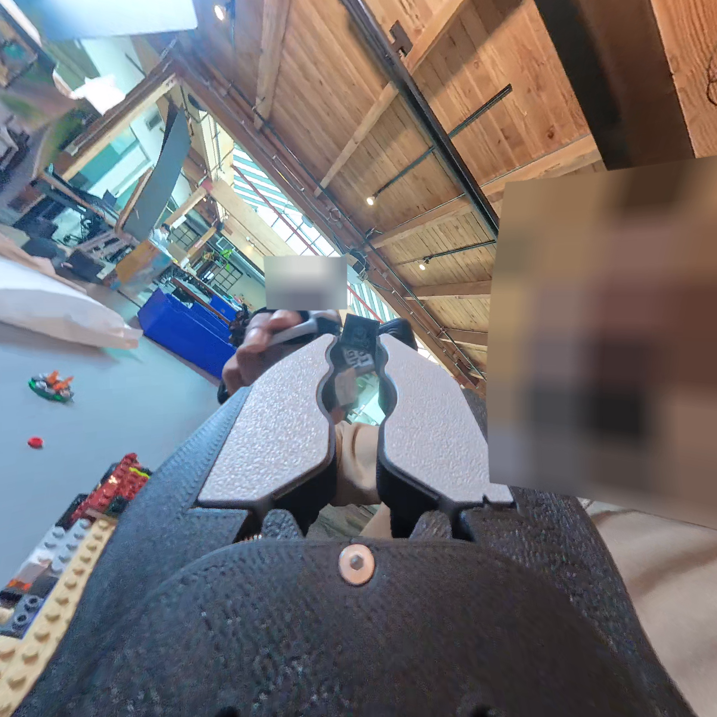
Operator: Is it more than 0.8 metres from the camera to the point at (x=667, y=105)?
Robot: Yep
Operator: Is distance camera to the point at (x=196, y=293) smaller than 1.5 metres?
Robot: Nope
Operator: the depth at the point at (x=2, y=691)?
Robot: Approximately 0.10 metres
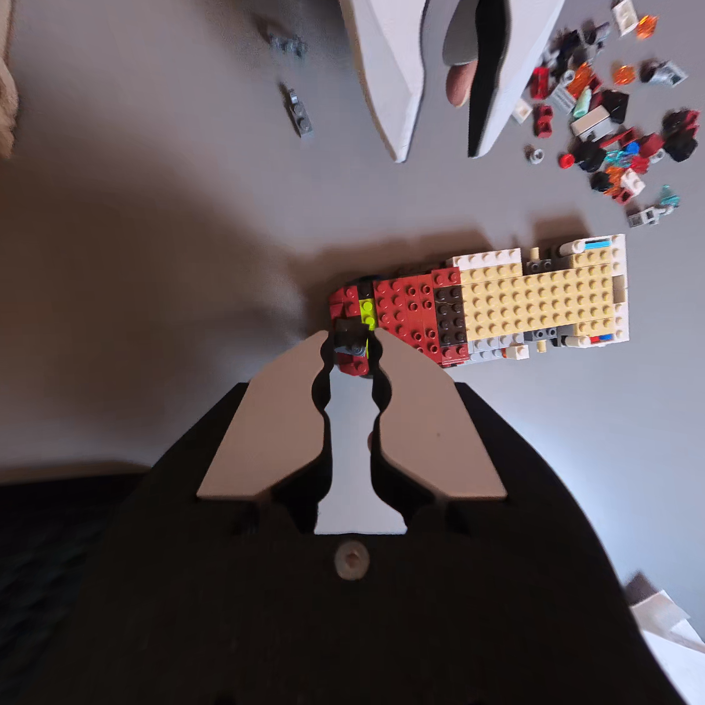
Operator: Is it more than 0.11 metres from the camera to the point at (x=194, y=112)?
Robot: Yep
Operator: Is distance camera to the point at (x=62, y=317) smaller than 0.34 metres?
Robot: Yep
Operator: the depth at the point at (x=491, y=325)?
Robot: Approximately 0.17 metres
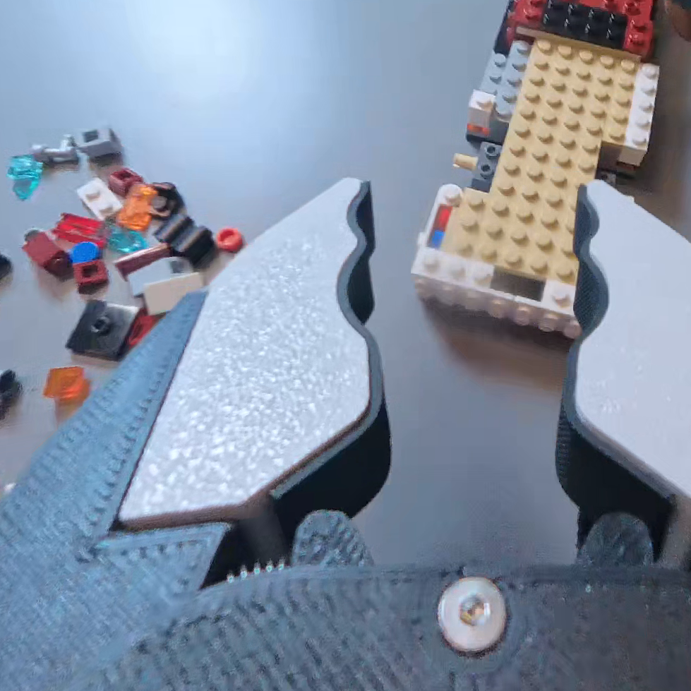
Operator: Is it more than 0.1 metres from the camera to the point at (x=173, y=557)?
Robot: Nope
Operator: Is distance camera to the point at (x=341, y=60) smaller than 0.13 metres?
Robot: Nope
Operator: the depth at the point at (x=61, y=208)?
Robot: Approximately 0.21 metres
